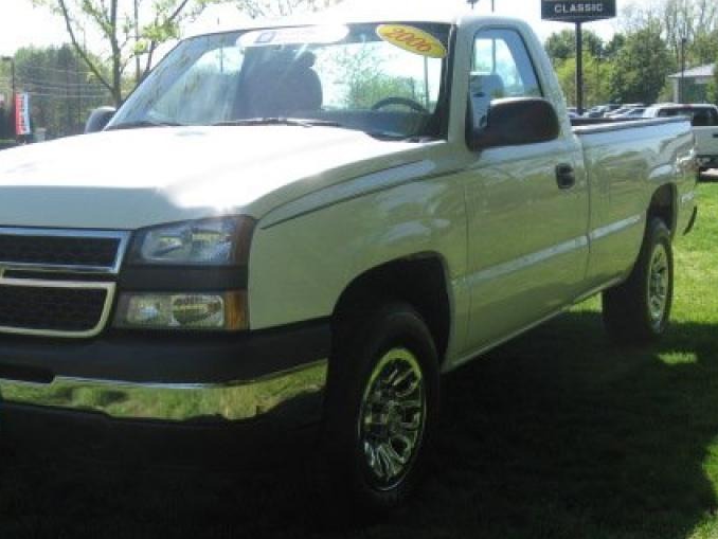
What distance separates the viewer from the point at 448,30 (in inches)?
190

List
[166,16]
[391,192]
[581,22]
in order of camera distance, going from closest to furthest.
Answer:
[391,192] < [166,16] < [581,22]

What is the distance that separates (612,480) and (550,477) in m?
0.25

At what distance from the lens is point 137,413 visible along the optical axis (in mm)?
3229

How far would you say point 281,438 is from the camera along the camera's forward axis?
3410 millimetres

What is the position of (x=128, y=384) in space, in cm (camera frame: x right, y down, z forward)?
(-69, 35, 320)

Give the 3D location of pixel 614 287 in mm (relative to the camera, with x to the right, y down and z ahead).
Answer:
(1557, 109, 6700)

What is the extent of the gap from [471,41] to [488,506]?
2069mm

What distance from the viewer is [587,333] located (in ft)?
24.0

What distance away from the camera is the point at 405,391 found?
4.13m

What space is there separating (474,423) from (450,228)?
53.0 inches

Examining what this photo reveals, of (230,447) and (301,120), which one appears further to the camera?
(301,120)

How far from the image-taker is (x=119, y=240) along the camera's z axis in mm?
3273

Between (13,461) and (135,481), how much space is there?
54 centimetres

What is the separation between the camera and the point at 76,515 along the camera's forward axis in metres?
4.06

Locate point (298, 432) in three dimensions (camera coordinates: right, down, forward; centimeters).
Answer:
(-20, 53, 348)

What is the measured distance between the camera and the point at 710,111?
24.9m

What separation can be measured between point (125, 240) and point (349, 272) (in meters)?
0.80

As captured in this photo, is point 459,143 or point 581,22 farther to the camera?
point 581,22

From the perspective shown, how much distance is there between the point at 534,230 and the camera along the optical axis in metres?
5.05

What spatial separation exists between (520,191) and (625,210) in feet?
5.24

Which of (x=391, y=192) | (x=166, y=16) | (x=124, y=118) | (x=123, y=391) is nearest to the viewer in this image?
(x=123, y=391)

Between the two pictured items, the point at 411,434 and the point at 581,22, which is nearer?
the point at 411,434
